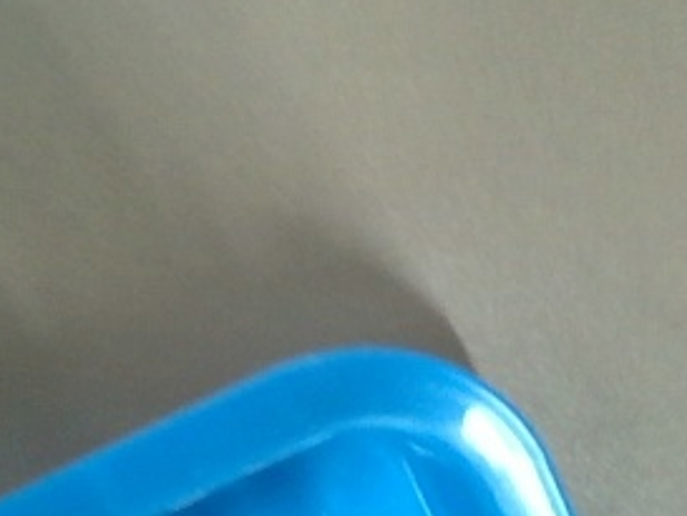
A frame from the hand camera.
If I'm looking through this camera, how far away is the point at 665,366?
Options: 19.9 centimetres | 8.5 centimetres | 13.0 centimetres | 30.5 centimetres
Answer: 19.9 centimetres
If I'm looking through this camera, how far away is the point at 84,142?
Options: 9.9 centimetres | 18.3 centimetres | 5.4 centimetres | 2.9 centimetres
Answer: 18.3 centimetres
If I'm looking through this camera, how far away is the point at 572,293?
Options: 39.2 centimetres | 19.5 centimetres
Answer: 19.5 centimetres
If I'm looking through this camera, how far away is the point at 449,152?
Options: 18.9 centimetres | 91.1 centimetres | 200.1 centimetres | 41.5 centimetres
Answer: 18.9 centimetres
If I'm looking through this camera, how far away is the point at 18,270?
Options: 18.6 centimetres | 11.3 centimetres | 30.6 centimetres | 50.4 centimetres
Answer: 18.6 centimetres
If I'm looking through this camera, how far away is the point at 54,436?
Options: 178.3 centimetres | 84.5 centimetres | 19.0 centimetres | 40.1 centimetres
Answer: 19.0 centimetres
